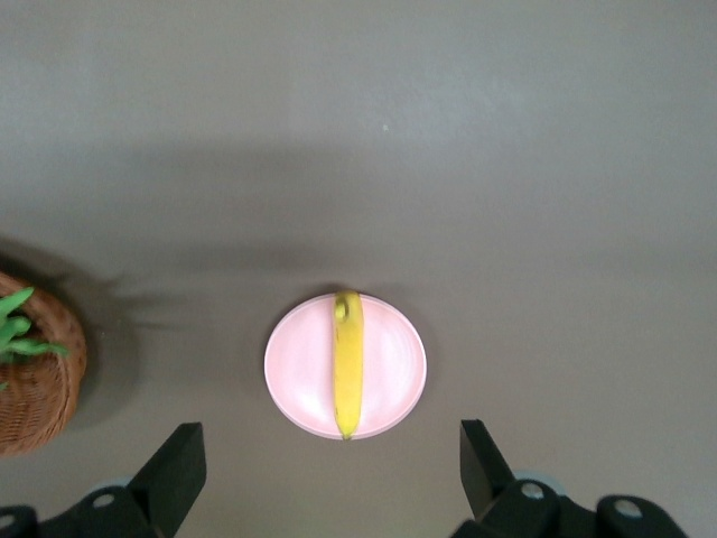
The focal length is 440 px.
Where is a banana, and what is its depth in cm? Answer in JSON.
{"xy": [347, 364], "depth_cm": 50.5}
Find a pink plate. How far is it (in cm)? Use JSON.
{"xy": [292, 364], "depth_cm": 54.1}
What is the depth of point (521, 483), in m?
0.11
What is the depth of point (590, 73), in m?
0.46
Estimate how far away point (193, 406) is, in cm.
57.1
